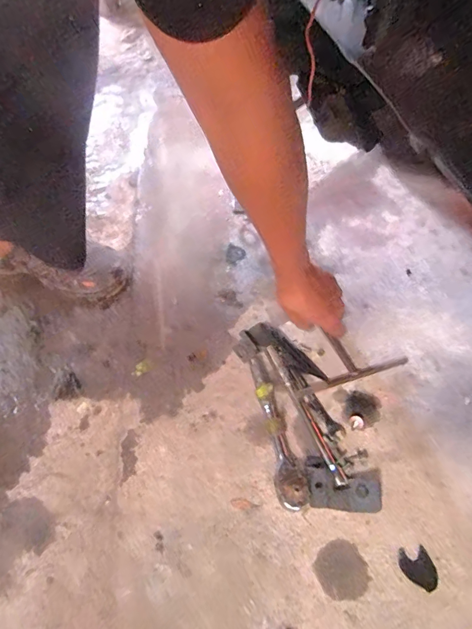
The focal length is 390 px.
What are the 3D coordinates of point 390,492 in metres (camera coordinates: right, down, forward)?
(0.179, 0.206, 0.456)

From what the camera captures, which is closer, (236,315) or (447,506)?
(447,506)

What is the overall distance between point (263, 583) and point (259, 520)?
0.186ft

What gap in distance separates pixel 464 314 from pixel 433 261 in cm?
12.6

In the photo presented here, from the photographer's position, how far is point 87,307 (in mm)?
601

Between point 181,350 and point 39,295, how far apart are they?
257mm

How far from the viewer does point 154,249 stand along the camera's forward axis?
697 mm

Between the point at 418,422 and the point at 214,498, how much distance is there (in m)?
0.28

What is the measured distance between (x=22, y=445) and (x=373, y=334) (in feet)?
1.64

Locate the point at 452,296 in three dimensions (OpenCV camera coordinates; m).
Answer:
(0.369, -0.031, 0.671)

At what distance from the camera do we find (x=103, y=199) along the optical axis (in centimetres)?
78.3

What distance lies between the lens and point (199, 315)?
1.957 ft

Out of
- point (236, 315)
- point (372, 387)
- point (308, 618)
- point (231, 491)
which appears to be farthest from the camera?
point (236, 315)

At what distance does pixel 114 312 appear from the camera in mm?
597

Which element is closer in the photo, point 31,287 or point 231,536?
point 231,536

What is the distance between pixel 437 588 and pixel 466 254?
593mm

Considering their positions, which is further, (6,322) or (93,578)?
(6,322)

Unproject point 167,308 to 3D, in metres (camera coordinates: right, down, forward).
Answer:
(-0.105, -0.010, 0.604)

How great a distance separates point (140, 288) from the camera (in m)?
0.63

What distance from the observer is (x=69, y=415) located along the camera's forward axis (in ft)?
1.62

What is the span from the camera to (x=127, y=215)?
0.77 m

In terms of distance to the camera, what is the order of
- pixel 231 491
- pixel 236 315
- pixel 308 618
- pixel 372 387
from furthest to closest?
pixel 236 315 → pixel 372 387 → pixel 231 491 → pixel 308 618

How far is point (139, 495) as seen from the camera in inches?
16.93
